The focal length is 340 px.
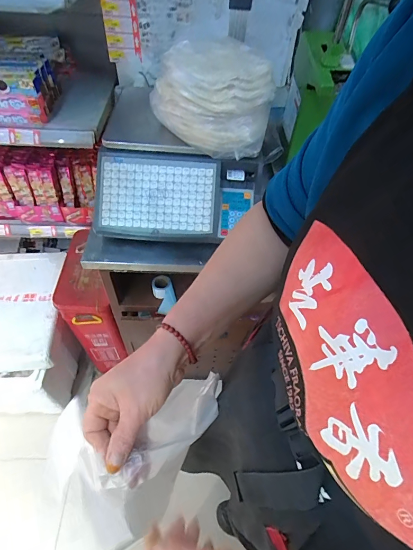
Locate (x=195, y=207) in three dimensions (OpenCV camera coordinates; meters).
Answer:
(-0.024, -0.142, 0.710)

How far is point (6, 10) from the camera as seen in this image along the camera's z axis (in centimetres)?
76.5

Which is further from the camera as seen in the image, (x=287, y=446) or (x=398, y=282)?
(x=287, y=446)

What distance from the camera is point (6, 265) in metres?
1.15

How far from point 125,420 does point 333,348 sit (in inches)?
8.06

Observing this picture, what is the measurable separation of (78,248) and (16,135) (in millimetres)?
339

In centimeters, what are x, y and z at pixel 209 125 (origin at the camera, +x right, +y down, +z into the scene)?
(0.7, -28.6, 64.3)

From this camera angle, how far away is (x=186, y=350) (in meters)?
0.34

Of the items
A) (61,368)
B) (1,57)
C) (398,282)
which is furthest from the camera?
(61,368)

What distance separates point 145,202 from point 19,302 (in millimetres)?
641

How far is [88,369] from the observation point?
1.30 meters

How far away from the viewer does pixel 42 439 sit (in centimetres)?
113.4

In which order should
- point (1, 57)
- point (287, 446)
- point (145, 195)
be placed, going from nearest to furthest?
point (287, 446) → point (145, 195) → point (1, 57)

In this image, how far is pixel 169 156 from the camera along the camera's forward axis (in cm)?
70.3

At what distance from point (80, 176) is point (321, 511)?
1.08 metres

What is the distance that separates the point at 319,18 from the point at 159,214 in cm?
89.0

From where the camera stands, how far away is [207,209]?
0.71m

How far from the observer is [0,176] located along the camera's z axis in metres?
1.07

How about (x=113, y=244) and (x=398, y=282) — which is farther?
(x=113, y=244)

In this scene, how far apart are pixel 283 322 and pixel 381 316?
0.08m

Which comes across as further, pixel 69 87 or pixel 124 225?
pixel 69 87

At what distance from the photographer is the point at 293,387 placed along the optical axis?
230 millimetres

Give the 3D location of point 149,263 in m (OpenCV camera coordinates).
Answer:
(-0.123, -0.025, 0.729)
